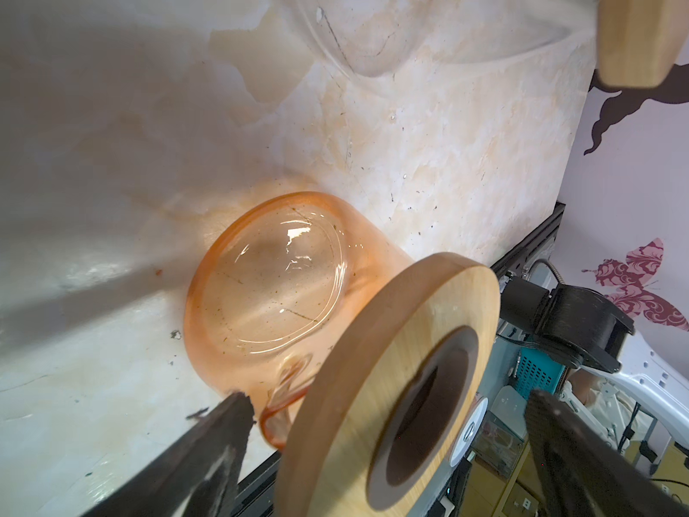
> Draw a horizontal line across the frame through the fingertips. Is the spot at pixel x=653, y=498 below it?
yes
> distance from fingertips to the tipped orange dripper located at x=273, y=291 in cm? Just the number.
8.9
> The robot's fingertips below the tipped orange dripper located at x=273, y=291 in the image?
yes
